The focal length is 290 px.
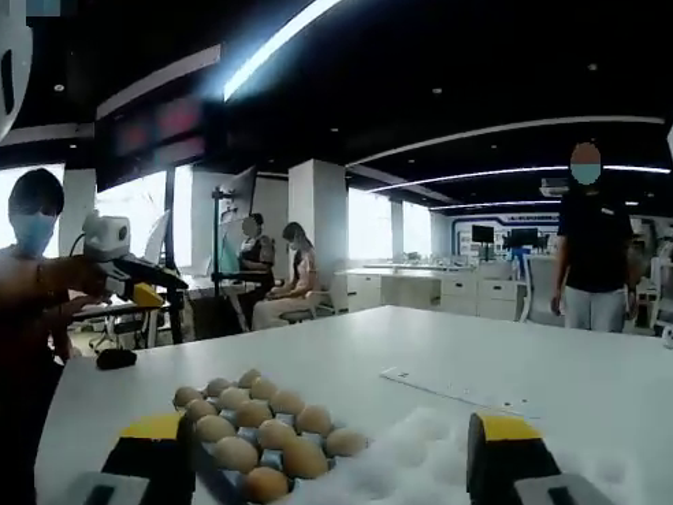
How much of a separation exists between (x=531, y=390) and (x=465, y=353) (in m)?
0.22

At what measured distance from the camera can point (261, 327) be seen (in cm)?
213.3

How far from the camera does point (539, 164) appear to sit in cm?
405.9

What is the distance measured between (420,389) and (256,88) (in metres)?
3.18

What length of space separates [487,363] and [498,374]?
0.06 metres

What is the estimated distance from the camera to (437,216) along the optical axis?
633.1cm

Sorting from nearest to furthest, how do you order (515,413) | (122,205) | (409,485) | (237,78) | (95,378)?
1. (409,485)
2. (515,413)
3. (95,378)
4. (237,78)
5. (122,205)

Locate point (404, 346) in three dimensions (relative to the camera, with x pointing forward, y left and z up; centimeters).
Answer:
(64.9, -16.4, -22.4)

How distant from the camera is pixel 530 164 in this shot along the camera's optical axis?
4186 millimetres

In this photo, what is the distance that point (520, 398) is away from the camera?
337 millimetres

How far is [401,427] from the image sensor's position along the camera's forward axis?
10.29 inches

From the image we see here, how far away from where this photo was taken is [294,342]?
693 millimetres

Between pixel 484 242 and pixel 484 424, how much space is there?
6.14 metres

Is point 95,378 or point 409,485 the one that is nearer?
point 409,485

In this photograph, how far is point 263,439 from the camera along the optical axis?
22.3cm

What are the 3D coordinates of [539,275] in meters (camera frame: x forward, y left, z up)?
(1.549, -1.337, -0.116)

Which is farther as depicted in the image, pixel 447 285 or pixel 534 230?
pixel 534 230

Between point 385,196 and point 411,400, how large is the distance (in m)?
6.14

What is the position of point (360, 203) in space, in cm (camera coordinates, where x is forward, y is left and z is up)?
(613.8, -51.4, 106.5)

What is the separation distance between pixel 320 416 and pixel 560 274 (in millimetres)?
1738

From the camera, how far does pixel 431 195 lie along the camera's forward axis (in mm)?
6318

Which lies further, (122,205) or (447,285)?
(122,205)

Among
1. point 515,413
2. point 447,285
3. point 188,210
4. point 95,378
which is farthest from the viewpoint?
point 188,210
